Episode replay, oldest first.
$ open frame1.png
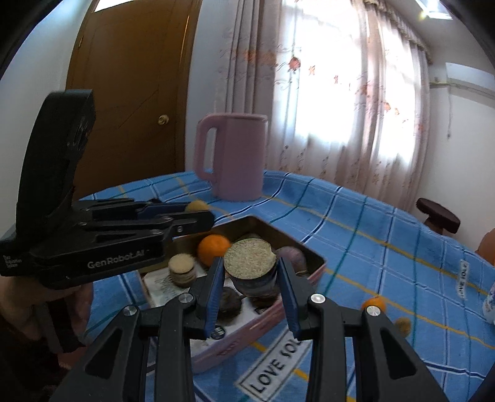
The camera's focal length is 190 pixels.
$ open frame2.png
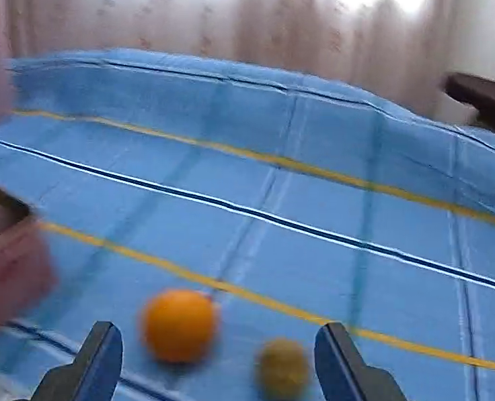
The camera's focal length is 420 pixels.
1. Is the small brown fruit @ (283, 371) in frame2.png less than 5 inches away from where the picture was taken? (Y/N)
N
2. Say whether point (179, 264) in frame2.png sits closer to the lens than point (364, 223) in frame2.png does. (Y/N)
Y
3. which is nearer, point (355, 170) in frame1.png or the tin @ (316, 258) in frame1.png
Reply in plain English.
The tin @ (316, 258) in frame1.png is closer.
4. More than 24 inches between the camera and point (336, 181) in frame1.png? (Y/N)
Y
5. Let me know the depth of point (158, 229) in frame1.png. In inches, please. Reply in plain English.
Roughly 4.4 inches from the viewpoint.
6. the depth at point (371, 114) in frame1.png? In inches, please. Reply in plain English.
I'd say 43.9 inches.
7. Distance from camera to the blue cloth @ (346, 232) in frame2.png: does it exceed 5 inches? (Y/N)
Y
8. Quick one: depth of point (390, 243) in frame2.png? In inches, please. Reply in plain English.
I'd say 11.1 inches.
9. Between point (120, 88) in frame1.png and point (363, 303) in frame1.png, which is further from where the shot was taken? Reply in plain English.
My answer is point (120, 88) in frame1.png.
